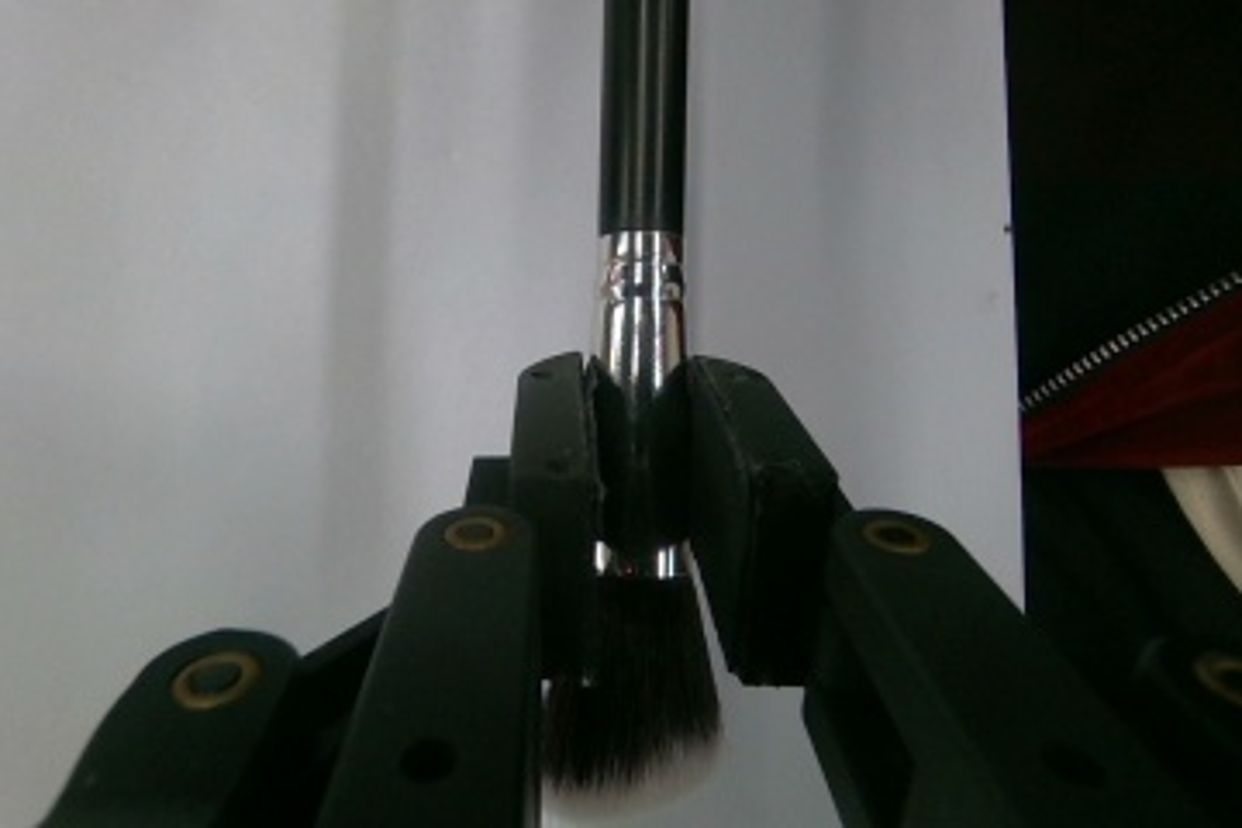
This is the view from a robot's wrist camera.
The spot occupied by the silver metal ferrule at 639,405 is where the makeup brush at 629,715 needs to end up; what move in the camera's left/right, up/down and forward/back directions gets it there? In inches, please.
right 0.1 inches / up 1.5 inches / forward 0.2 inches

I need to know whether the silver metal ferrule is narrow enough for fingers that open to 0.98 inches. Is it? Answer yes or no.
yes

